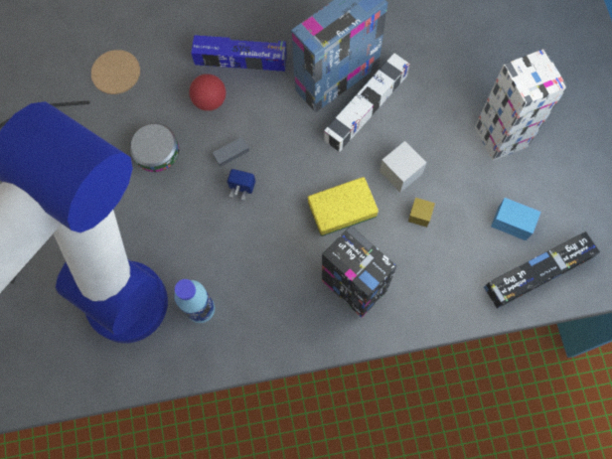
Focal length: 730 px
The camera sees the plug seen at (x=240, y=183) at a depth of 4.1 ft.
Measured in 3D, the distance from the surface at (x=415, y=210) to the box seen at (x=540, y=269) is 0.7 ft.
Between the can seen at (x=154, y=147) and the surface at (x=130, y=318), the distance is 1.1 ft.
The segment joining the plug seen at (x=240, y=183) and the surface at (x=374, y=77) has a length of 1.0 ft.
